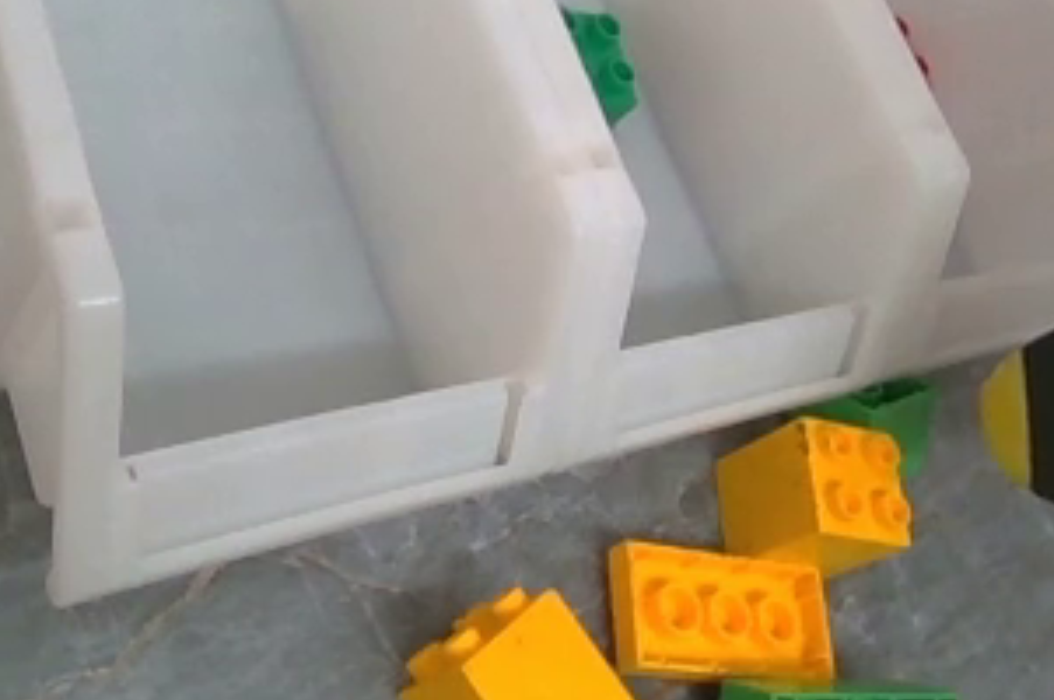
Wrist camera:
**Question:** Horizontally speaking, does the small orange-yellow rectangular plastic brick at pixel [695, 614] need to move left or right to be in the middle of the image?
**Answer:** left

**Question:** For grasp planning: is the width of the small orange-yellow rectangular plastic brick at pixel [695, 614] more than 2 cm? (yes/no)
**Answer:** yes

